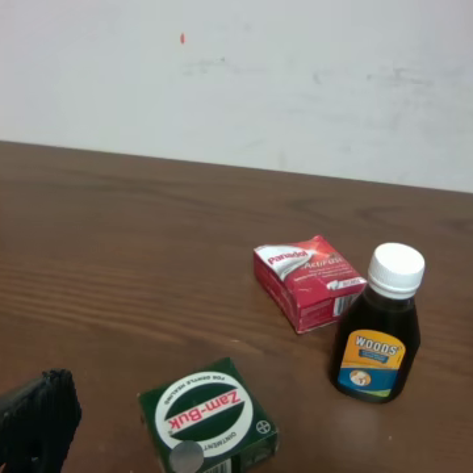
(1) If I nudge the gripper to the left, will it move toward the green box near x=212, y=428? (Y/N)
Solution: Y
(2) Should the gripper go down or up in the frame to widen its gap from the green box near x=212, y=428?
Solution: Up
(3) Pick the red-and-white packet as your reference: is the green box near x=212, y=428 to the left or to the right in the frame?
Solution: Left
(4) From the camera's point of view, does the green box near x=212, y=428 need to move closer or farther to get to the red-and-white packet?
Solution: Farther
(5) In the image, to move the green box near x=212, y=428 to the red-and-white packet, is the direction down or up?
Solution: Up
